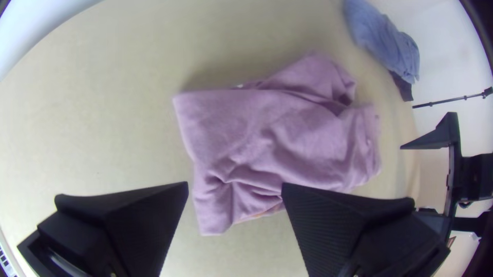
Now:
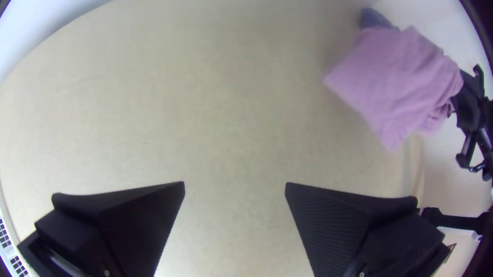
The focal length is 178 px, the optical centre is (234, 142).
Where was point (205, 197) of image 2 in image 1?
hidden
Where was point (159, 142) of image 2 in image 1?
[112, 171]
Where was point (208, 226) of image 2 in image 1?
[171, 251]
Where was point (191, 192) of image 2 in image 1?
hidden
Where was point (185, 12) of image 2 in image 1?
[135, 22]
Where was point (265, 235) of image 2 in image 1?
[234, 259]
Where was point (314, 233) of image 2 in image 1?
on the gripper
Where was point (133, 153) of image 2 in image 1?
[91, 182]
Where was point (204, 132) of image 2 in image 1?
[153, 157]
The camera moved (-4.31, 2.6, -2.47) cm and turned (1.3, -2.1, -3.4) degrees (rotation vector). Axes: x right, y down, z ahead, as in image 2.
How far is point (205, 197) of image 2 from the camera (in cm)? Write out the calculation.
Same point in image 1: hidden, so can't triangulate
Depth by eye ~ 19.1 cm
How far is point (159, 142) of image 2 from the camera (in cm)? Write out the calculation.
Same point in image 1: (112, 171)
Lens distortion: too large to triangulate
Depth by eye ~ 18.2 cm
